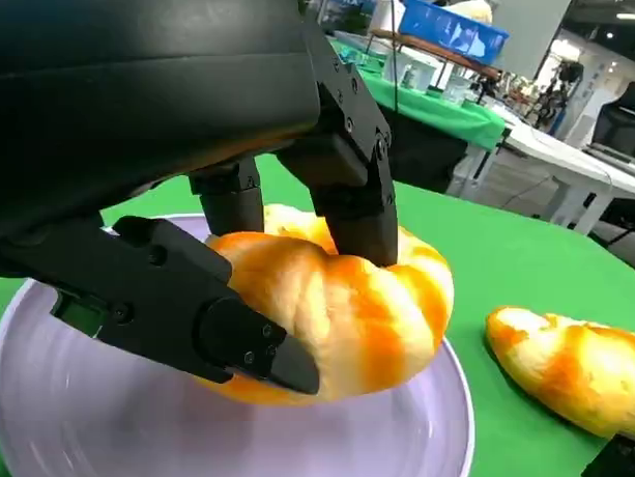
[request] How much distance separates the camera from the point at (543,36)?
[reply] About 40.9 inches.
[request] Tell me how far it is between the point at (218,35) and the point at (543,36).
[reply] About 49.1 inches.
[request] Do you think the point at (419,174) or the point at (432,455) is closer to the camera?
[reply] The point at (432,455).
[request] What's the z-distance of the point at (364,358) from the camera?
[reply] About 4.9 inches.
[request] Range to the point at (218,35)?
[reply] About 2.7 inches.
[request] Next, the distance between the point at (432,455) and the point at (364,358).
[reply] About 3.1 inches.
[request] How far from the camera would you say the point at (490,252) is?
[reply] About 16.7 inches.
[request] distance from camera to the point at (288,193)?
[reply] About 15.8 inches.
